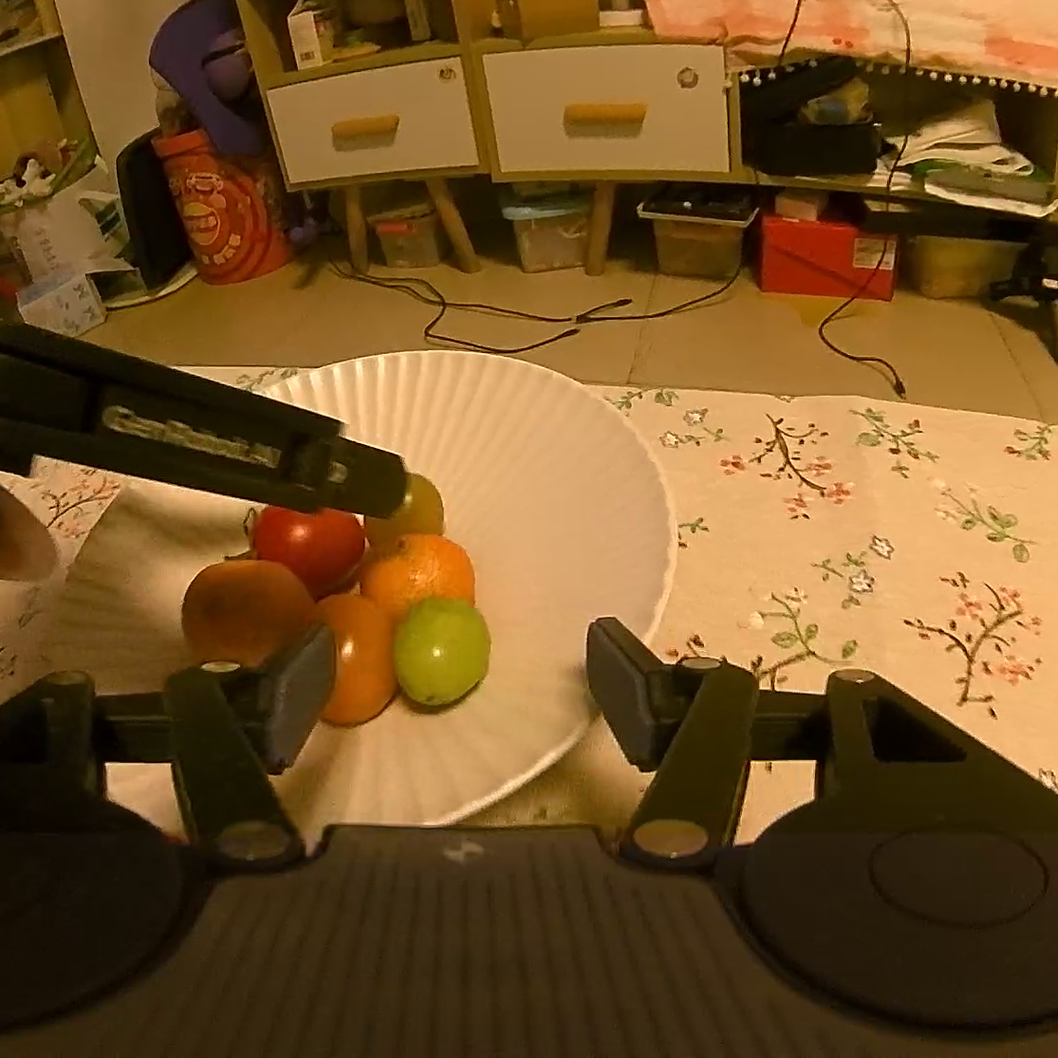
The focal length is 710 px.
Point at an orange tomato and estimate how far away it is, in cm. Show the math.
Pixel: (362, 631)
Edges: (354, 595), (359, 722)
Apparent size = sqrt((359 - 354)^2 + (722 - 595)^2) = 127 px
Physical size ≈ 3.7 cm
Distance from the camera = focal length * physical size / apparent size = 710 * 3.7 / 127 = 20.7 cm
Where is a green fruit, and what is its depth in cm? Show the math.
Pixel: (442, 644)
Edges: (441, 598), (441, 705)
Apparent size = 705 - 598 = 107 px
Physical size ≈ 3.0 cm
Distance from the camera = focal length * physical size / apparent size = 710 * 3.0 / 107 = 19.9 cm
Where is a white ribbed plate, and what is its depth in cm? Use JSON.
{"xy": [558, 503], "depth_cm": 24.1}
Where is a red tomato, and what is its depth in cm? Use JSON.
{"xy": [321, 546], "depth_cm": 23.8}
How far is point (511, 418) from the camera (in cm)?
27.0
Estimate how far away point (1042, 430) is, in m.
0.24
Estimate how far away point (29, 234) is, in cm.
138.7
